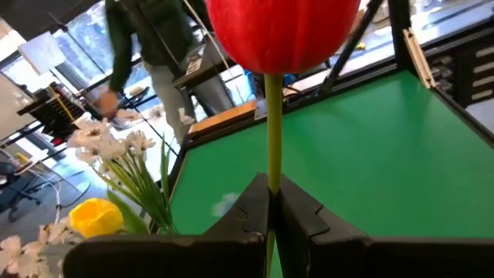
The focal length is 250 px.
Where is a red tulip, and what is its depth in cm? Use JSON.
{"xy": [282, 32], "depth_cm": 6.1}
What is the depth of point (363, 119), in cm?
62.0
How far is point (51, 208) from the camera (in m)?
3.201
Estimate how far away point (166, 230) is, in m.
0.371
